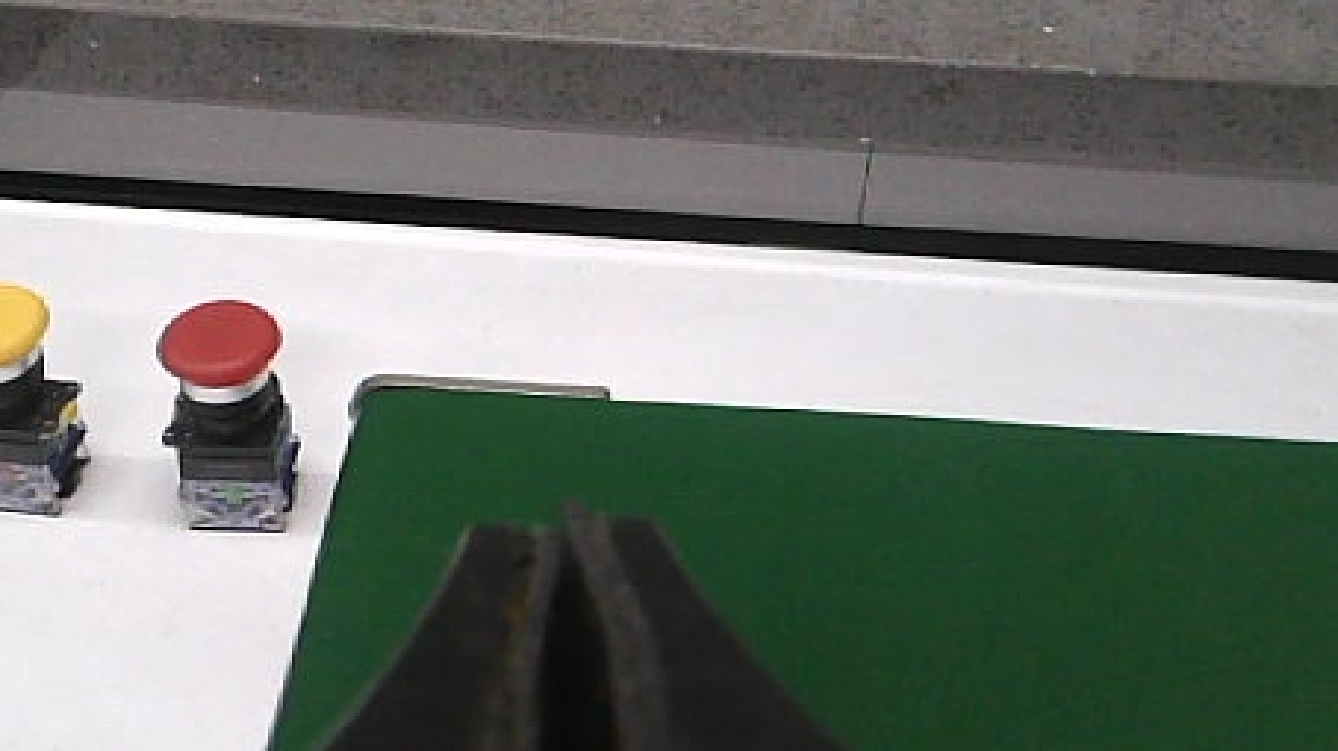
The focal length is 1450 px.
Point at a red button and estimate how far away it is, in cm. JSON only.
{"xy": [225, 343], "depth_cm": 46.1}
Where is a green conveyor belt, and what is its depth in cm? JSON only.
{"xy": [1186, 661], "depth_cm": 37.4}
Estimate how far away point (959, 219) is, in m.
0.623
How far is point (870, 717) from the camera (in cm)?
36.0
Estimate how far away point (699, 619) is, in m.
0.094
